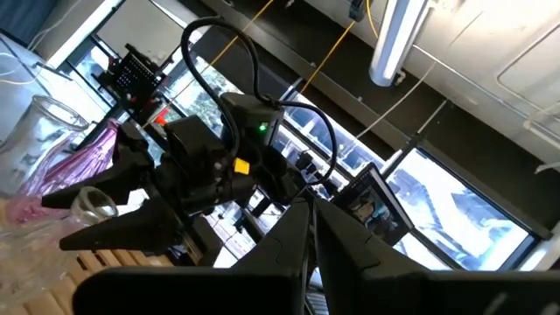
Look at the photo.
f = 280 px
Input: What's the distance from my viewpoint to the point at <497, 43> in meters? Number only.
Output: 2.38
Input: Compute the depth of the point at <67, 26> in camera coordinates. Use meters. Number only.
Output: 3.68
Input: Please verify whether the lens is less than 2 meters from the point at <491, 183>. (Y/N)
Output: N
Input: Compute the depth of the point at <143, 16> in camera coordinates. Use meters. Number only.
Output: 3.85
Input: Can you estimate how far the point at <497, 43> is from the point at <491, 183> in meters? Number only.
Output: 1.61
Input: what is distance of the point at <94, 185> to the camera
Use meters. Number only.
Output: 0.25
